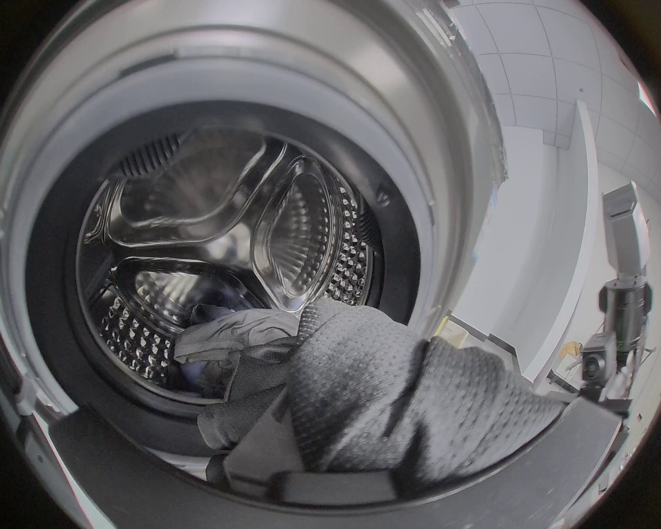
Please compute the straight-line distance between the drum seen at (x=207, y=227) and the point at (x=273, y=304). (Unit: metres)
I'd say 0.228 metres.
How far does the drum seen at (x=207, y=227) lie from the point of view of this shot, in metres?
Roughly 0.278 metres from the viewpoint.
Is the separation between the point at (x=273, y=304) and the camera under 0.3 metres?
No.
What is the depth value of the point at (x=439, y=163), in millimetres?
Estimated at 113 millimetres.
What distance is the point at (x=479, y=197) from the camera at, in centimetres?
Roughly 16.5 centimetres from the viewpoint.
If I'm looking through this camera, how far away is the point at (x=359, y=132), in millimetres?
Its depth is about 69 millimetres.
